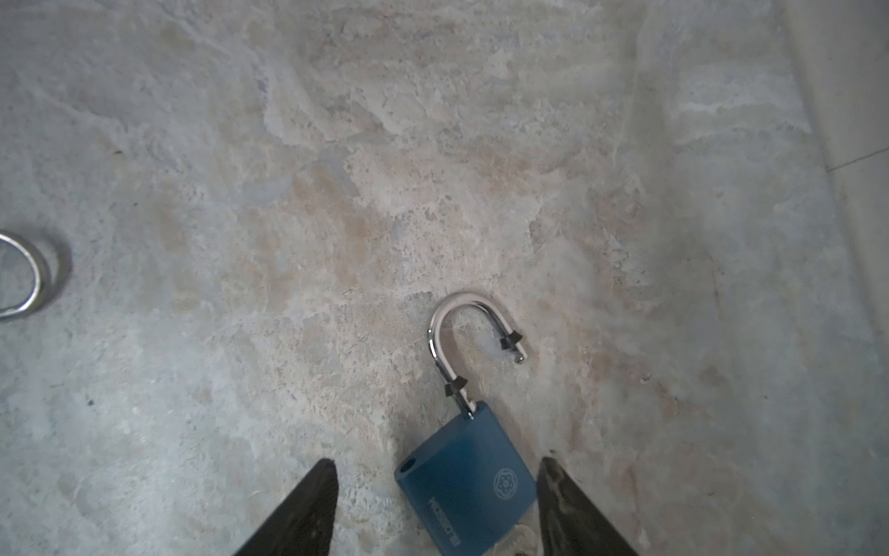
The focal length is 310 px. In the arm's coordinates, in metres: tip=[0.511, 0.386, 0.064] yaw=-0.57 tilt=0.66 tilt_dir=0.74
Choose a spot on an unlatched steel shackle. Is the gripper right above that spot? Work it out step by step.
Unlatched steel shackle: at (435, 335)
Where the gripper would land: (408, 447)
Gap right in the image ~ 0.011 m
Gap up in the image ~ 0.043 m
Image right, in the arm's axes = (cos(yaw), sin(yaw)) = (cos(-0.57), sin(-0.57)) = (0.842, -0.540)
Image up, in the arm's axes = (-sin(yaw), cos(yaw)) = (0.540, 0.842)
Move = gap right * image right + gap up * image up = 0.011 * (0.842, -0.540) + 0.043 * (0.540, 0.842) = (0.032, 0.030) m
New position = tip + move = (0.511, 0.386) + (0.032, 0.030) = (0.543, 0.416) m
Length of the move = sqrt(0.032**2 + 0.030**2) = 0.044 m
Lined up (within 0.02 m)? 0.044 >= 0.02, so no
